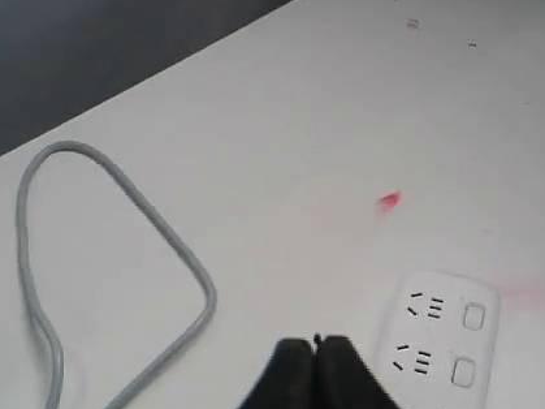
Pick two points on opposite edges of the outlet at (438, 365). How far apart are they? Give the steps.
Real size: about 7.0 cm
Edges: (377, 355), (488, 374)
Size in the image = sqrt((488 - 377)^2 + (374 - 355)^2) = 113 px
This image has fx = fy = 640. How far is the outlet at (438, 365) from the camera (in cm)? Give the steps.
Depth = focal length * real size / size in the image = 640 * 7.0 / 113 = 39.6 cm
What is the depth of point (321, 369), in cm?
10.1
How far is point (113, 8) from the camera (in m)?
0.910
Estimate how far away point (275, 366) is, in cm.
10.2
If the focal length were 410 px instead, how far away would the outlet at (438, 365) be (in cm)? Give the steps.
Depth = focal length * real size / size in the image = 410 * 7.0 / 113 = 25.4 cm
